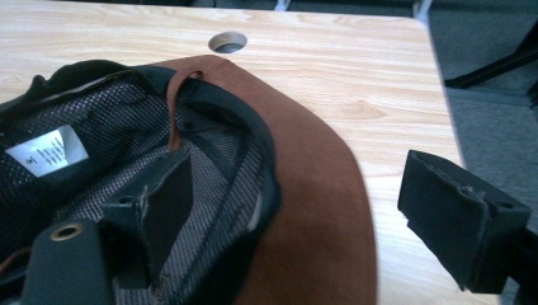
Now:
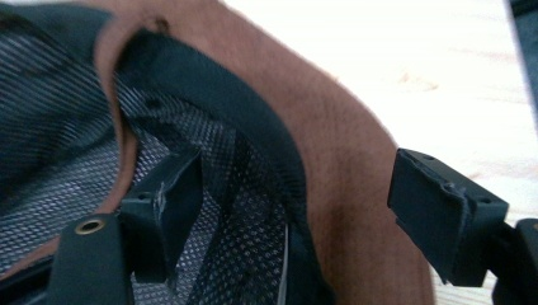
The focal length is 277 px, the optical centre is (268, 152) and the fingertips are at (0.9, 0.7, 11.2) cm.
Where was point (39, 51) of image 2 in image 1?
[132, 91]
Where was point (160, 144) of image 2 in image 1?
[195, 148]
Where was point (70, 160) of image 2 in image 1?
[132, 162]
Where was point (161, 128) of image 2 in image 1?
[197, 138]
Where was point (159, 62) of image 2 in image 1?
[198, 93]
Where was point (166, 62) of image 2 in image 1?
[202, 93]
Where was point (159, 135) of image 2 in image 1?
[195, 142]
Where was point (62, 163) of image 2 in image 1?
[127, 163]
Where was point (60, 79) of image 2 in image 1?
[139, 107]
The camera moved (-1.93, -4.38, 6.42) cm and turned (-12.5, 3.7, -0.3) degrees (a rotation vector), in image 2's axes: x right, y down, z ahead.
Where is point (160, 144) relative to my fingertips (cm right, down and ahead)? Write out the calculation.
Match in image 1: (195, 148)
Lens distortion: small
Without the rotation = (195, 148) rotated by (12.5, -3.7, 0.3) degrees = (173, 85)
Shift in y = 85 - 144 = -59 px
Pixels from centre = 85 - 152 = -67 px
Depth = (focal length * move down - pixels from centre * move ahead) / shift = (277 * (-4.38) - (-67) * 6.42) / (-59) = (-1213.26 - (-430.14)) / (-59) = -783.12 / (-59) = 13.3 cm
Right of the camera = (x - centre x) * depth / focal length = (160 - 268) * 13.3 / 277 = -5.2 cm
Down from the camera = (y - centre y) * depth / focal length = (144 - 152) * 13.3 / 277 = -0.4 cm
Offset = (right, down, depth) - fingertips = (-5.2, -0.4, 13.3) - (0.9, 0.7, 11.2) = (-6.1, -1.1, 2.1) cm
Between the fingers? no
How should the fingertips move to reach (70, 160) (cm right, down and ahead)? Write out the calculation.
Match in image 1: (132, 162)
Lens distortion: small
Without the rotation = (132, 162) rotated by (12.5, -3.7, 0.3) degrees = (107, 99)
Shift in y = 99 - 160 = -61 px
Pixels from centre = 99 - 152 = -53 px
Depth = (focal length * move down - pixels from centre * move ahead) / shift = (277 * (-4.38) - (-53) * 6.42) / (-61) = (-1213.26 - (-340.26)) / (-61) = -873 / (-61) = 14.3 cm
Right of the camera = (x - centre x) * depth / focal length = (70 - 268) * 14.3 / 277 = -10.2 cm
Down from the camera = (y - centre y) * depth / focal length = (160 - 152) * 14.3 / 277 = 0.4 cm
Offset = (right, down, depth) - fingertips = (-10.2, 0.4, 14.3) - (0.9, 0.7, 11.2) = (-11.1, -0.3, 3.1) cm
Between the fingers? no
